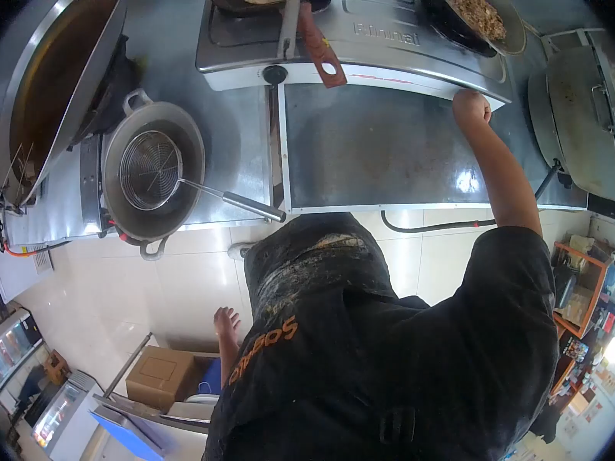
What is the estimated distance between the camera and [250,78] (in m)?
0.362

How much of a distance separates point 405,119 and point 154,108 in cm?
53.8

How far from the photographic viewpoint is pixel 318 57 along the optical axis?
9.73 inches

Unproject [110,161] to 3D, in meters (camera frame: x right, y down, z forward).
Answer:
(-0.454, -0.160, 0.386)

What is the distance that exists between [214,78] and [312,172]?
277 millimetres

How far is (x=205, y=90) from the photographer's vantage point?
430 millimetres

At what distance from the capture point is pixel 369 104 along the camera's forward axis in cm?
44.0

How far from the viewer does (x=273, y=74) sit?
1.162 ft

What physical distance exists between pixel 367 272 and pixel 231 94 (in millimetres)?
442

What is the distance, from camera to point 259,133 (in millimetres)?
442

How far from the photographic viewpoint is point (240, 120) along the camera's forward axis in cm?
43.6

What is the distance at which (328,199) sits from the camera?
0.490 m

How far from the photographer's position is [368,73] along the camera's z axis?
372 mm

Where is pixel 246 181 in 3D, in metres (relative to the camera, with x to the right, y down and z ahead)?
(-0.123, -0.099, 0.461)

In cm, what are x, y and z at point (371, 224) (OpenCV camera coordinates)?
(41.6, -4.1, 149.5)
